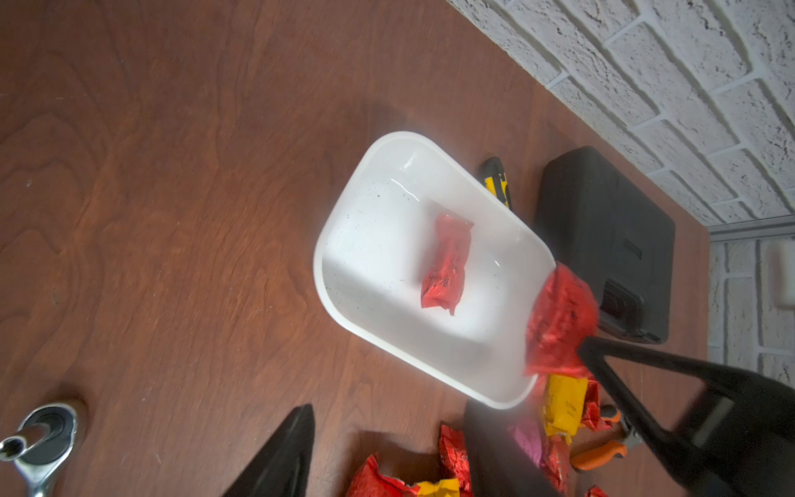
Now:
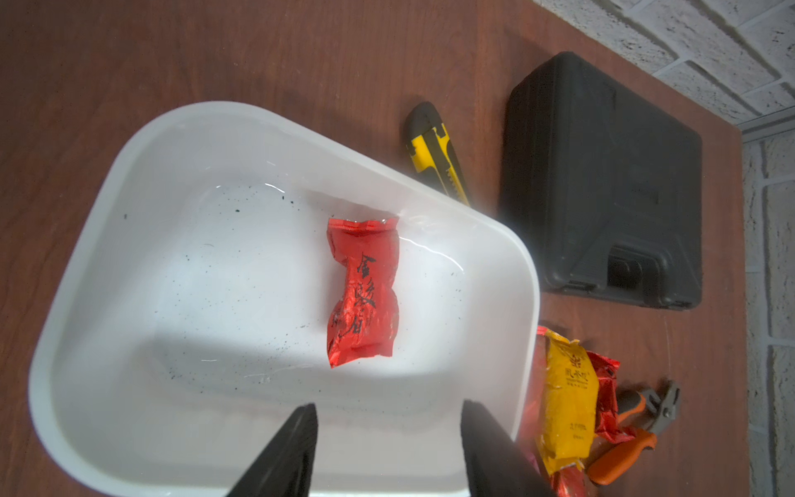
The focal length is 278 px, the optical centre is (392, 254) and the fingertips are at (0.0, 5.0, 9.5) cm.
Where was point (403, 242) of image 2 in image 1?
[471, 242]
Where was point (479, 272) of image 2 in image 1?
[516, 278]
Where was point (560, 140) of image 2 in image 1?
[581, 200]
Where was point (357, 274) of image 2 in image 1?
[453, 248]
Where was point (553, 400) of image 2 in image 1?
[555, 382]
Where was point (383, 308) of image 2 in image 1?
[457, 279]
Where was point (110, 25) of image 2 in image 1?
[334, 74]
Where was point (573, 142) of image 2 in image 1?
[589, 204]
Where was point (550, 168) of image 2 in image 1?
[573, 217]
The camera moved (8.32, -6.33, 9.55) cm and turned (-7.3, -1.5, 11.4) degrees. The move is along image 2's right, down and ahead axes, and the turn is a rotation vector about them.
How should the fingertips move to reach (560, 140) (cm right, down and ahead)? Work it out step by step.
Match in image 1: (581, 200)
Lens distortion: small, but non-square pixels can throw off triangulation
Depth by eye: about 22.4 cm
Right of the camera: about 13.6 cm
Down from the camera: about -8.7 cm
Offset = (right, down, depth) - fingertips = (13.6, -8.7, 22.4) - (0.0, 5.0, 9.5) = (13.6, -13.7, 12.9) cm
Would the fingertips close on that exact spot? no
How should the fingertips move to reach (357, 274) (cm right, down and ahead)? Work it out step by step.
Match in image 1: (453, 248)
Lens distortion: small
Corrected for the turn = (453, 248) rotated by (7.3, 1.5, -11.4) degrees = (456, 199)
Shift in x = 456 - 357 = 99 px
Pixels from centre = 456 - 392 = 64 px
Depth = (focal length * move right - pixels from centre * move ahead) / shift = (278 * 8.32 - 64 * 9.55) / 99 = (2312.96 - 611.2) / 99 = 1701.76 / 99 = 17.2 cm
Right of the camera = (x - centre x) * depth / focal length = (357 - 392) * 17.2 / 278 = -2.2 cm
Down from the camera = (y - centre y) * depth / focal length = (274 - 254) * 17.2 / 278 = 1.2 cm
Offset = (right, down, depth) - fingertips = (-2.2, 1.2, 17.2) - (0.0, 5.0, 9.5) = (-2.2, -3.8, 7.7) cm
Would the fingertips close on that exact spot? no
